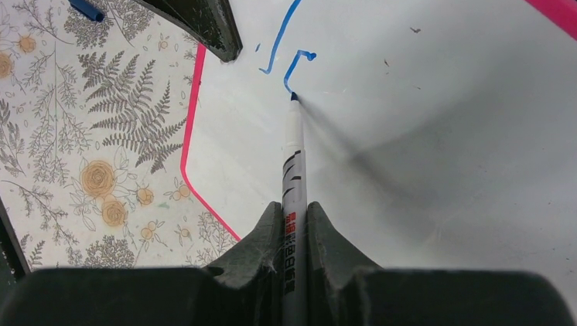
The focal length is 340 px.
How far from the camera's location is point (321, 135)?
6.92 inches

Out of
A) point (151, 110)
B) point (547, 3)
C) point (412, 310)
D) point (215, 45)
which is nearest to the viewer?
point (412, 310)

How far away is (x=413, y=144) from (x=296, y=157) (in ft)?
0.167

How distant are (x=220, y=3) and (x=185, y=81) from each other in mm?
203

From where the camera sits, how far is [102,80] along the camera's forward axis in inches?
14.37

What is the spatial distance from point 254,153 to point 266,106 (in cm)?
4.3

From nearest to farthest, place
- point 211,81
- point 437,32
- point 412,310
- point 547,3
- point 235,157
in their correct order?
point 412,310 → point 547,3 → point 437,32 → point 211,81 → point 235,157

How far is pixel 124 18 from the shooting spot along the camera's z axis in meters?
0.365

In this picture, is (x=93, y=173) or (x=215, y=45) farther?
(x=93, y=173)

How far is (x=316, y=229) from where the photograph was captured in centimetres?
10.5

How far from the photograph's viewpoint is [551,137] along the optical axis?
108 mm

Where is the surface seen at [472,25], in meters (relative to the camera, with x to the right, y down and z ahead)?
(0.059, -0.045, 0.106)

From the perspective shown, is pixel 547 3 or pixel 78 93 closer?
pixel 547 3

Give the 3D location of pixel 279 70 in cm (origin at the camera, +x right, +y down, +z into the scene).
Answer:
(-0.4, -4.7, 17.1)

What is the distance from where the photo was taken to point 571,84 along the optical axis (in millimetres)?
97

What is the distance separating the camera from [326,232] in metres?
0.103

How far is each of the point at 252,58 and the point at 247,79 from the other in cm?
1.5

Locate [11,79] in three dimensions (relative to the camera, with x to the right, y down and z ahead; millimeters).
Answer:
(-309, -93, 380)

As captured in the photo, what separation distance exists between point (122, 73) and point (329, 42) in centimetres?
29.6

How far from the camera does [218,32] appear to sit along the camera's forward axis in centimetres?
17.3

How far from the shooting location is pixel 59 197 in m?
0.365

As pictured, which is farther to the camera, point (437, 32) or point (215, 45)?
point (215, 45)
